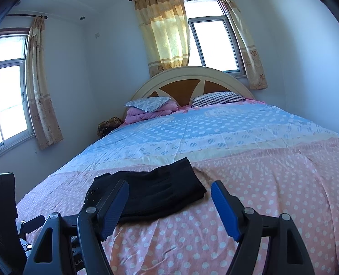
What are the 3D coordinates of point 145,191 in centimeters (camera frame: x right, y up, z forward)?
(-5.3, -12.0, 29.4)

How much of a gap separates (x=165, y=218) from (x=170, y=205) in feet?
0.096

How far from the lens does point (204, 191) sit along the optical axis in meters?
0.242

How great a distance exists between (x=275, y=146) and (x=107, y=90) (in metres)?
2.177

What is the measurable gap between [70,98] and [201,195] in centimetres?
201.5

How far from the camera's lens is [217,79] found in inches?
63.34

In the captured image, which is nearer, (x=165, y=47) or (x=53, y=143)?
(x=53, y=143)

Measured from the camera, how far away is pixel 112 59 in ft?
5.779

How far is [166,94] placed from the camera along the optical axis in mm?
1801

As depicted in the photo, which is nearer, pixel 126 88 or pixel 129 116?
pixel 129 116

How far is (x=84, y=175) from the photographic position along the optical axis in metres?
0.495

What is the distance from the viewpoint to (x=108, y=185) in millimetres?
330

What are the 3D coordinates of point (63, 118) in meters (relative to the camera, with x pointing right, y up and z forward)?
(-1.333, 0.259, 1.367)

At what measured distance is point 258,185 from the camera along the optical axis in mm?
230

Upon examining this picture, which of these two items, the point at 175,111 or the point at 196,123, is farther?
the point at 175,111

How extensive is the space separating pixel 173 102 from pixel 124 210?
1.394 meters

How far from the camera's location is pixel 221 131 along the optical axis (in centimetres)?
62.3
